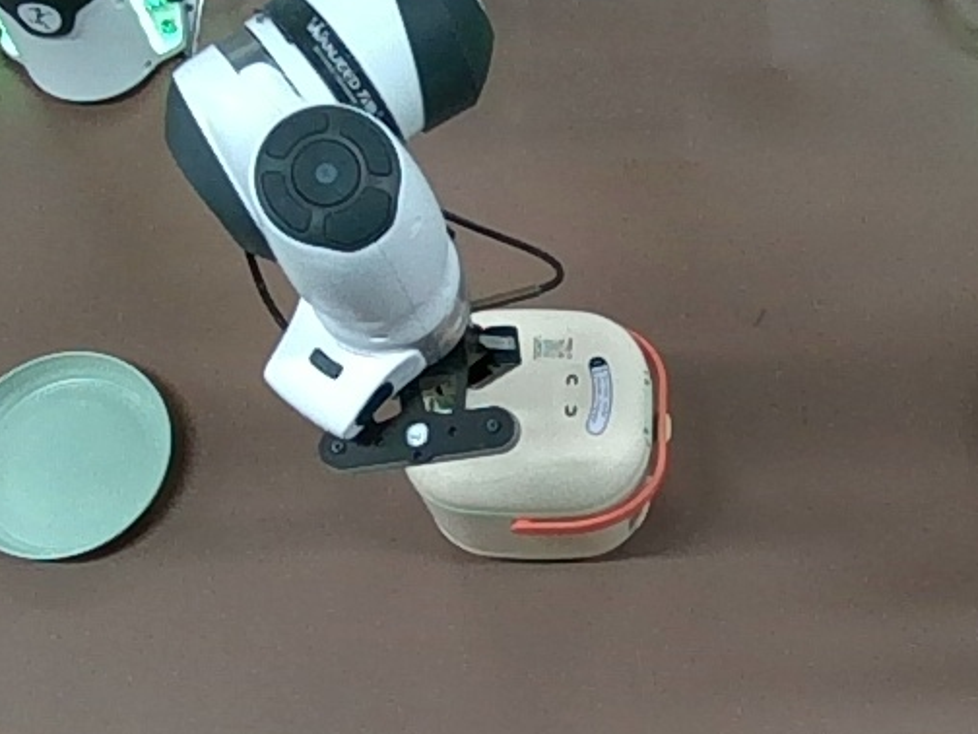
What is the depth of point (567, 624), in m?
1.10
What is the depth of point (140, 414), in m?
1.17
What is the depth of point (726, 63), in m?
1.29
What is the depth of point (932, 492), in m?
1.13
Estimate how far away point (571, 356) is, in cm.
96.5
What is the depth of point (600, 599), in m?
1.10
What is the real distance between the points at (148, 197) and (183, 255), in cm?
8.1
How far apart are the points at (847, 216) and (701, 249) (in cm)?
14.5
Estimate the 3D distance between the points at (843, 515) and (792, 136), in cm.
39.7
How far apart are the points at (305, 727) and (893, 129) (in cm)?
80.2
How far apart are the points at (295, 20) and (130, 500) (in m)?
0.61
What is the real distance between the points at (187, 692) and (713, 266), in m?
0.61
